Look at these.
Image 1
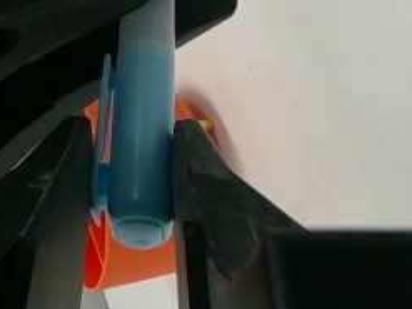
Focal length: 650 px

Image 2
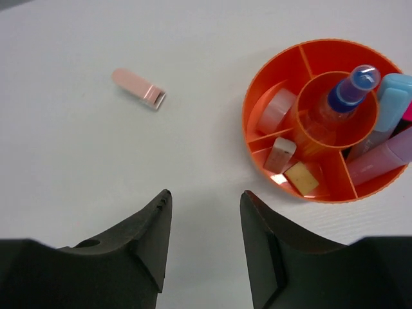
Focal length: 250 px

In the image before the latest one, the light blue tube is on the left.
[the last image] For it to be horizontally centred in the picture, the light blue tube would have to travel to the left.
